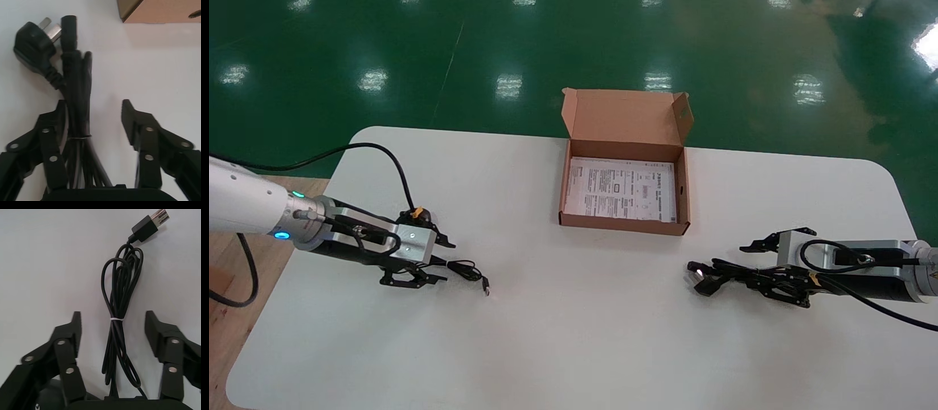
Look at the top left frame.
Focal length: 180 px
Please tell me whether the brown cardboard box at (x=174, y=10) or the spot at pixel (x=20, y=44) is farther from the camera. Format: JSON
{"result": "brown cardboard box at (x=174, y=10)"}
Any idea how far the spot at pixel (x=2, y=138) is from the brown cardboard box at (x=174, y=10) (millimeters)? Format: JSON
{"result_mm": 214}
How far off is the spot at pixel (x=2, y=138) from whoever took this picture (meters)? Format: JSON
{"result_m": 0.155}
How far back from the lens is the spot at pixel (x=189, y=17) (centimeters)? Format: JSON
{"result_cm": 22.3}
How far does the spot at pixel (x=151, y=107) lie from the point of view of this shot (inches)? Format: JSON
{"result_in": 8.0}
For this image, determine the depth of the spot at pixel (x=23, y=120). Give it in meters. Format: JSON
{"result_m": 0.164}
